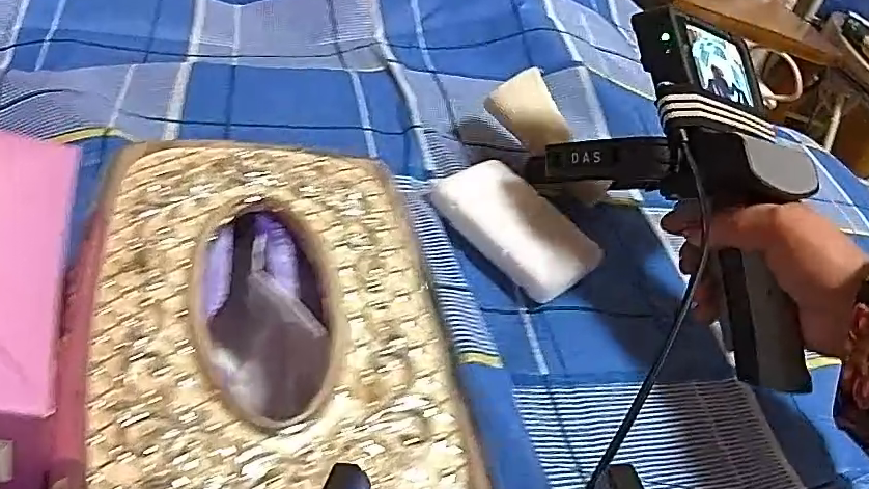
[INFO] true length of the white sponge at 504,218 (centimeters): 10
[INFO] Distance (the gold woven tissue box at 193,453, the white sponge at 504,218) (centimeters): 26
